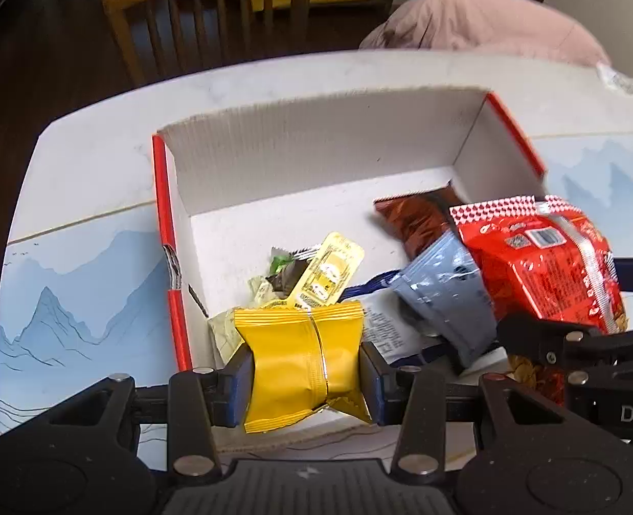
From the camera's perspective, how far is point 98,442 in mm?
59

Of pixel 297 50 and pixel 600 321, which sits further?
pixel 297 50

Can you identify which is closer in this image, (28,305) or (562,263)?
(562,263)

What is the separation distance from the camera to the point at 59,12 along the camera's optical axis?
1.93 metres

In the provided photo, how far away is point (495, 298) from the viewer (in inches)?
6.45

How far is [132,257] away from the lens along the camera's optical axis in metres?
0.32

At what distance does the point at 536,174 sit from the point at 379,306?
165mm

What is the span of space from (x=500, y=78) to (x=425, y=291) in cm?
41.5

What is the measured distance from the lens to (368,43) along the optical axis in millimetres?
761

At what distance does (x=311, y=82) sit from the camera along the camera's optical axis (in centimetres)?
43.4

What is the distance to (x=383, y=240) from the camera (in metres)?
0.34

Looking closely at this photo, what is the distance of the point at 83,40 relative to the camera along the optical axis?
1.72 m

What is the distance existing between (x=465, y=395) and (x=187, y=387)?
0.07 m

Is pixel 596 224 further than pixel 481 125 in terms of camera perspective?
Yes

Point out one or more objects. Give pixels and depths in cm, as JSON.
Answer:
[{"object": "bench", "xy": [71, 278], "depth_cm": 30.1}, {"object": "brown packet", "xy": [413, 222], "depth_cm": 30.5}, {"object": "small yellow sachet", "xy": [326, 273], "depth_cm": 23.6}, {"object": "yellow packet", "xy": [300, 371], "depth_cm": 14.1}, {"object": "grey-blue packet", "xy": [443, 299], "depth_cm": 26.2}, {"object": "red cardboard box", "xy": [172, 243], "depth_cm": 20.9}]

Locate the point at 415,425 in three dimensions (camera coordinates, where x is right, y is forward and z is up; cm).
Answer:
(2.1, 7.4, -3.6)

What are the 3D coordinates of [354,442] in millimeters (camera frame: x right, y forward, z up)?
(29, 262, -138)

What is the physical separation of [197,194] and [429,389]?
0.27 m
